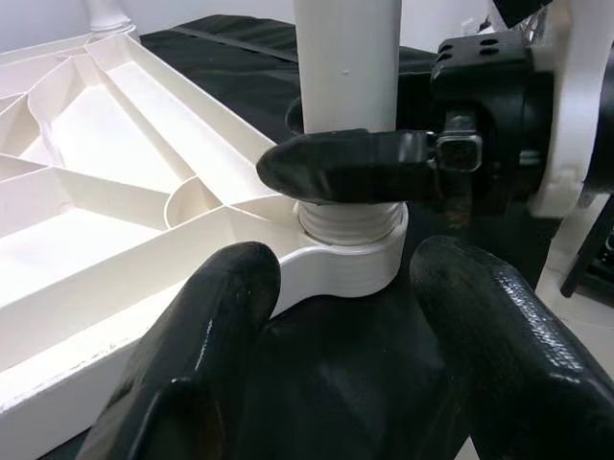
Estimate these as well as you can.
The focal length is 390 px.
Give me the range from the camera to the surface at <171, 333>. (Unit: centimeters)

The depth is 6.1 centimeters.

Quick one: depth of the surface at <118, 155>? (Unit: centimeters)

Estimated at 19.3 centimeters.

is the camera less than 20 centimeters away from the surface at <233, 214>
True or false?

True

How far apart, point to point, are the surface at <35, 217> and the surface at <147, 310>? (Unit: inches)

That's roughly 2.9 inches.

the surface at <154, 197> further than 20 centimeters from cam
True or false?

False

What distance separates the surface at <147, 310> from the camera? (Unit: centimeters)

Estimated at 11.9 centimeters.

